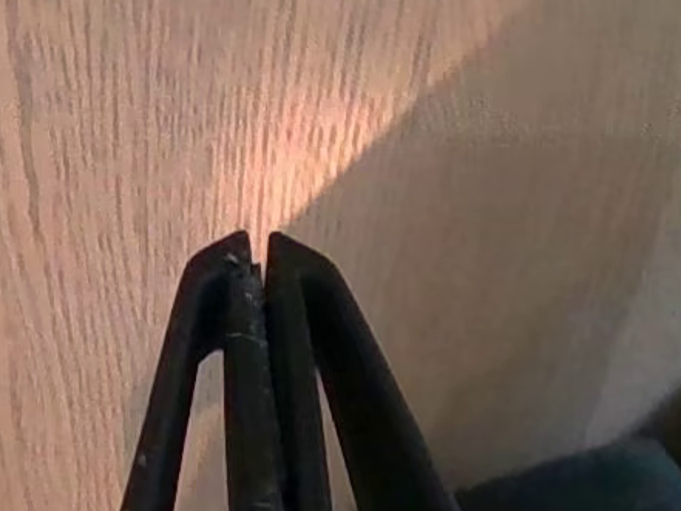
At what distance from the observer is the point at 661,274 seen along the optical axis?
1.792 feet

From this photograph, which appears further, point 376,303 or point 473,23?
point 376,303

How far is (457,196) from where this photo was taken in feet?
1.645

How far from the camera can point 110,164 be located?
18.16 inches

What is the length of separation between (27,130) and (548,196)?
249 mm

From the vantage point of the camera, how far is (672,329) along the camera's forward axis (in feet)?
1.865

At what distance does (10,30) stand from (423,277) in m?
0.236

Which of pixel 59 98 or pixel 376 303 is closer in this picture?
pixel 59 98

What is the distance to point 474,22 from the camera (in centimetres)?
45.3

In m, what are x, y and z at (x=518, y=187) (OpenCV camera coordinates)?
(0.082, -0.031, 0.504)

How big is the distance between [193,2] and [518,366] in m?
0.270

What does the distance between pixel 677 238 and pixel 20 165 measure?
1.061ft

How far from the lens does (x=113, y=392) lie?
53.6cm

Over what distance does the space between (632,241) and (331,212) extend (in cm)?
15.3

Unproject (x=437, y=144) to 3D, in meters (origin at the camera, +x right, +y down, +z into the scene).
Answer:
(0.042, -0.050, 0.484)

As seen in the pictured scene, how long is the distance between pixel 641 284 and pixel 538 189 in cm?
8.7

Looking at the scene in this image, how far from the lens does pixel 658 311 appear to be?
55.9 centimetres

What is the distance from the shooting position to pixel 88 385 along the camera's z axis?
53.1 cm

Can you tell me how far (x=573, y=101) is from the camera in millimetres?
482

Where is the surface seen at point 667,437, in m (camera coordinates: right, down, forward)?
(0.184, 0.106, 0.610)

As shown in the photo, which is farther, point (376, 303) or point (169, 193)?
point (376, 303)
